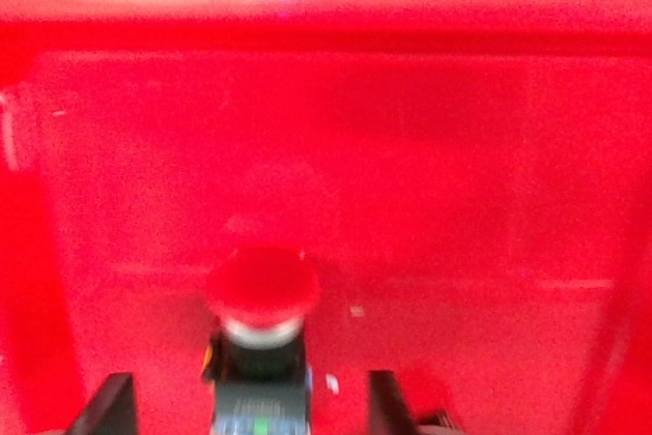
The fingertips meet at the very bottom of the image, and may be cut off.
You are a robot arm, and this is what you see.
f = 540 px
The camera is separated from the red tray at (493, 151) by 18 cm.
For a straight-on approach to the red tray, shift the end effector 8 cm to the right and 8 cm up.
